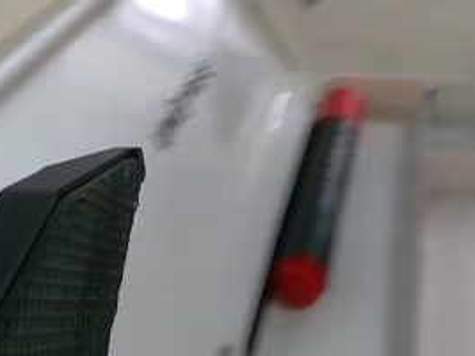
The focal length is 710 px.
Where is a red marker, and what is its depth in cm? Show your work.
Location: (308, 200)
Endpoints: (293, 191), (342, 202)
Apparent size = √((342 − 293)² + (202 − 191)²) = 50 px
True size ≈ 1.9 cm
Depth = focal length × true size / apparent size = 710 × 1.9 / 50 = 27.0 cm
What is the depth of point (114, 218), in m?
0.091
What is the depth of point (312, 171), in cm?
27.7
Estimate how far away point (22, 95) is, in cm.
17.2
